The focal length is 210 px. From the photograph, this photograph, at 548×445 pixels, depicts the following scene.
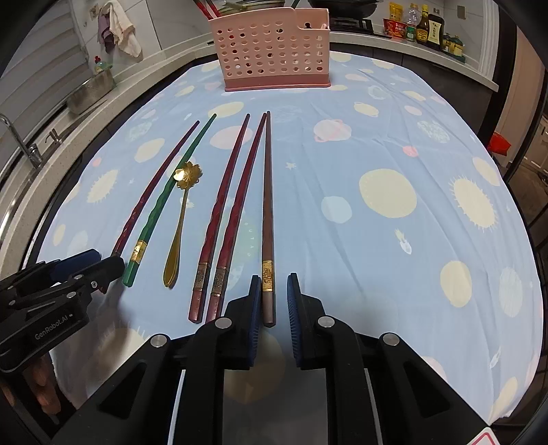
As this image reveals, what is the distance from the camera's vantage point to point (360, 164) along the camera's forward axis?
17.4 centimetres

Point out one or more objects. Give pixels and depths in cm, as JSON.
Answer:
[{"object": "brown chopstick", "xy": [268, 212], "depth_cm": 15.6}]

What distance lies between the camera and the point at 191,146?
0.22 m

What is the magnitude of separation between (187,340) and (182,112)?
343mm

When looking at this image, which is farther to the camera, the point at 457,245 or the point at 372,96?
the point at 372,96

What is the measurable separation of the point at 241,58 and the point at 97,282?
1.161ft

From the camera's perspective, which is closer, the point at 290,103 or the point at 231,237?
the point at 231,237

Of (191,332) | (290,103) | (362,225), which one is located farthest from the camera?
(290,103)

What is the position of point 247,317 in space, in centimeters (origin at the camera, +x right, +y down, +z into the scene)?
(-1.1, 3.5, 8.0)

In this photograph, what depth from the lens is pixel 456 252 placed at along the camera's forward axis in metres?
0.12

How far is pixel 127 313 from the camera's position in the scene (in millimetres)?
123

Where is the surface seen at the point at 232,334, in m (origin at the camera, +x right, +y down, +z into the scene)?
(-0.016, 0.039, 0.071)

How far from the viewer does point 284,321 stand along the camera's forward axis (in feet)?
0.37

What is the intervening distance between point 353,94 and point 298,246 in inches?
10.48

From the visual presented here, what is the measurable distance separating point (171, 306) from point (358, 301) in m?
0.12

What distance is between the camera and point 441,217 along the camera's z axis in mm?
136

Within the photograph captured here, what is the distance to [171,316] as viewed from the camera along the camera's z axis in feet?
0.40

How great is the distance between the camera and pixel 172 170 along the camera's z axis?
0.20m
